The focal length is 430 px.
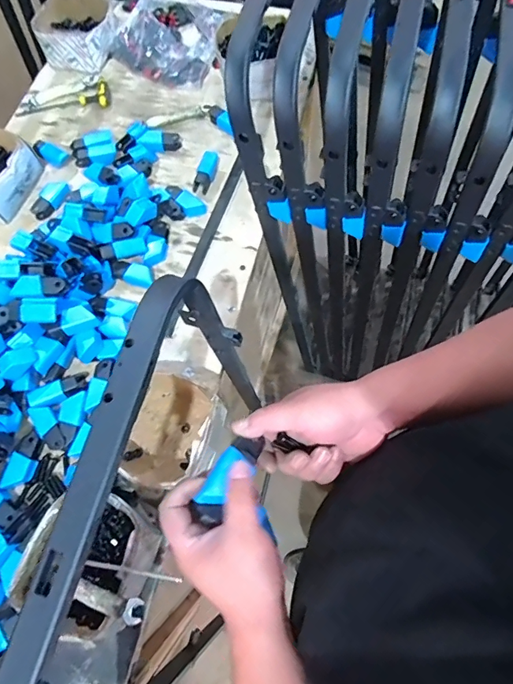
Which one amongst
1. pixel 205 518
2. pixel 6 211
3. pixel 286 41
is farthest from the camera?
pixel 6 211

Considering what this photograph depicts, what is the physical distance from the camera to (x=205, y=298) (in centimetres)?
49.0

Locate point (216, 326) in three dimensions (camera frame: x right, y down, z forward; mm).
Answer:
(-51, -20, 554)

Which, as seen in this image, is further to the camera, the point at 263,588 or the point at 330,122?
the point at 330,122

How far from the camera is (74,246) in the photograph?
71.2 centimetres

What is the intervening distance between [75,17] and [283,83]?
83.1 cm

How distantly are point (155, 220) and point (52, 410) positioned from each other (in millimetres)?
379

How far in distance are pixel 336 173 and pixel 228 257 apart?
0.835 ft

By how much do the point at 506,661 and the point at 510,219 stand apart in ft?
1.870

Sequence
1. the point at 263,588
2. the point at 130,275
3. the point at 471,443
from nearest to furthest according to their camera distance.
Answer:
the point at 471,443, the point at 263,588, the point at 130,275

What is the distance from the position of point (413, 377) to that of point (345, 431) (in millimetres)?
77

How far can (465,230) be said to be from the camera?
0.631 meters

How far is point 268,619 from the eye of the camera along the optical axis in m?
0.339

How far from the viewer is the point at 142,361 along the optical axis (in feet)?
1.230

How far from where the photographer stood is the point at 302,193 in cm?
67.0

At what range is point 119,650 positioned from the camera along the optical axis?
568 mm

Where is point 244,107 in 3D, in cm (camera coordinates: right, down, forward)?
(-1.6, -31.3, 57.6)

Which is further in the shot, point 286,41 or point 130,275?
point 130,275

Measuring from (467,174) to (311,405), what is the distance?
0.395 metres

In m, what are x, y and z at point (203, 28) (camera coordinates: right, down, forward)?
(-0.129, -0.760, 1.044)

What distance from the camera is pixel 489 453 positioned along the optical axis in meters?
0.280

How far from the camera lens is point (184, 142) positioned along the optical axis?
910 millimetres

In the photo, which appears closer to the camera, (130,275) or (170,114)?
(130,275)
